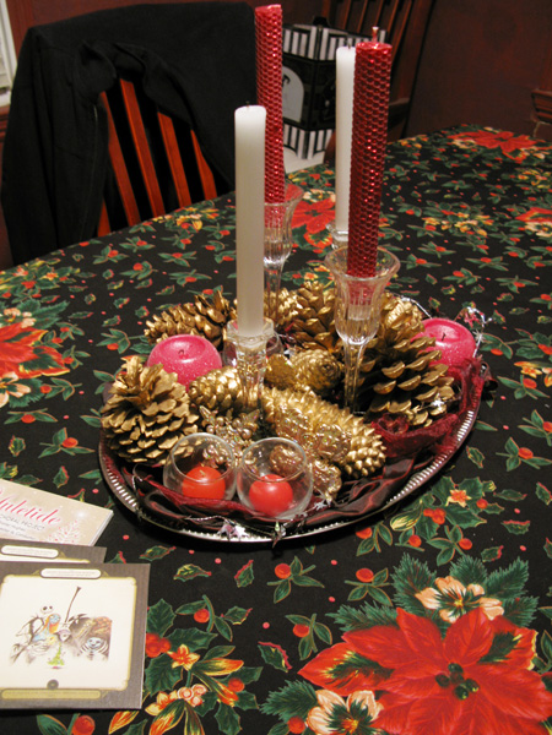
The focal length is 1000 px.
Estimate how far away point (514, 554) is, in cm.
97.2
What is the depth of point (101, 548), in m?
0.95
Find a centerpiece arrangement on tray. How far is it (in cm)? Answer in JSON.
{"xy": [293, 365], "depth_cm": 107.1}
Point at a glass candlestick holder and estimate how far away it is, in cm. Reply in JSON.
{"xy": [358, 310], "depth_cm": 94.5}
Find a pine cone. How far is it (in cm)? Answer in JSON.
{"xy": [404, 369], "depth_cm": 102.8}
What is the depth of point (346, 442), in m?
0.99
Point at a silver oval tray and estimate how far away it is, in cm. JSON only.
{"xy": [256, 535], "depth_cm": 94.9}
